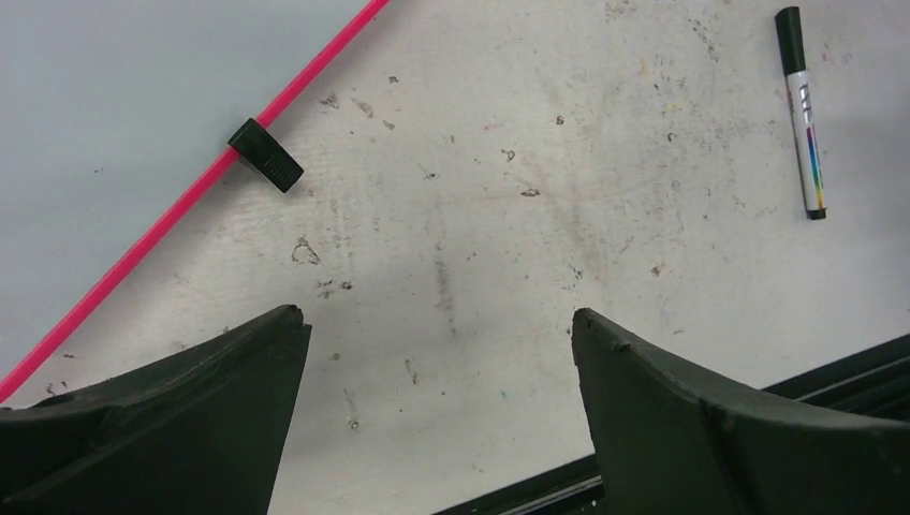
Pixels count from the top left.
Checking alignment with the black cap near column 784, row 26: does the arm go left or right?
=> Right
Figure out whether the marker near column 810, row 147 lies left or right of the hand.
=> Right
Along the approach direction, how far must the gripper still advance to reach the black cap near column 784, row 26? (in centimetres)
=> 23 centimetres
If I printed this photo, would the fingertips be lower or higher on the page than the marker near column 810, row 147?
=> Lower
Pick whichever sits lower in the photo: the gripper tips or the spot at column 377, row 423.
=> The spot at column 377, row 423
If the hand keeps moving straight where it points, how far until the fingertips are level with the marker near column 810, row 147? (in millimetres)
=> 179 millimetres
